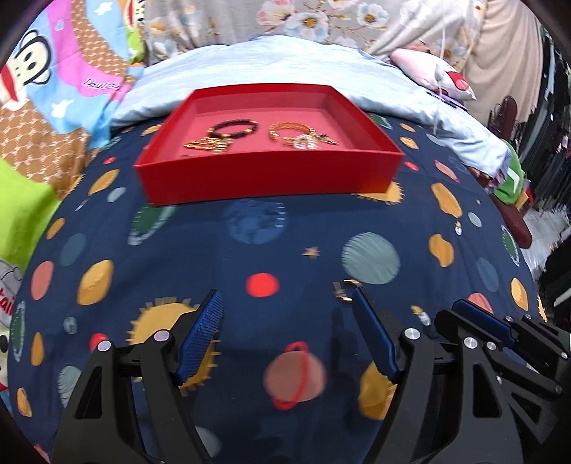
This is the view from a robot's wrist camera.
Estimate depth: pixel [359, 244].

6.8 in

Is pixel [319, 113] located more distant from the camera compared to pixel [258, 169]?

yes

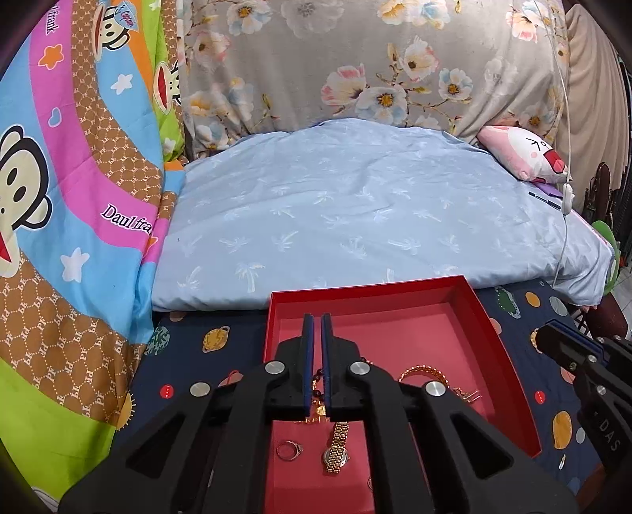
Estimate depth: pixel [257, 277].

11.9 in

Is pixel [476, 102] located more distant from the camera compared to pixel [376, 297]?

yes

